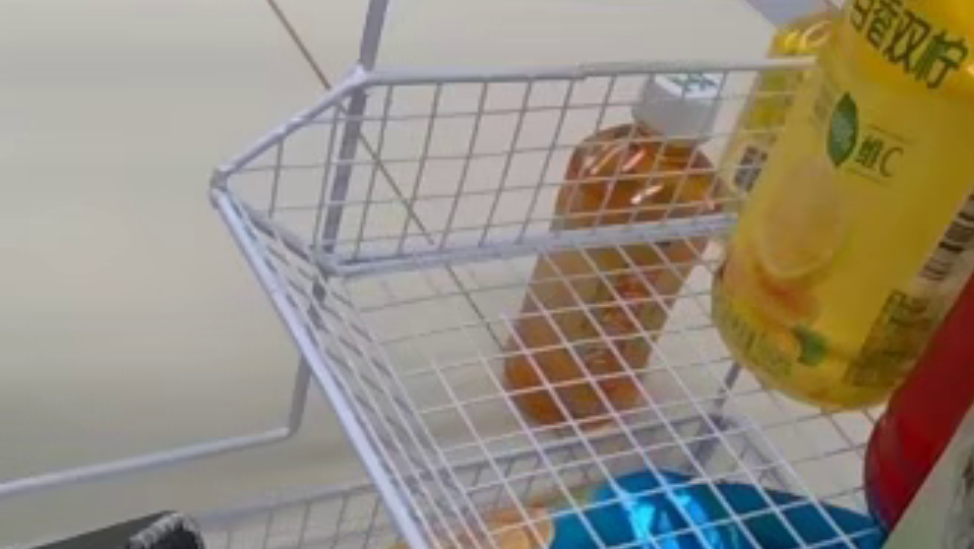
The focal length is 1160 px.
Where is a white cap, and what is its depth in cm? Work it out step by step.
Position in the image: (674, 104)
Opposite edges: (641, 96), (717, 111)
Apparent span = sqrt((717 - 641)^2 + (111 - 96)^2) = 77 px
Physical span: about 2.6 cm
Distance = focal length * physical span / apparent span = 1160 * 2.6 / 77 = 39.2 cm
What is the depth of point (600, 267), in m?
0.402
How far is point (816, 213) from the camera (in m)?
0.262
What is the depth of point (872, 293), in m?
0.264
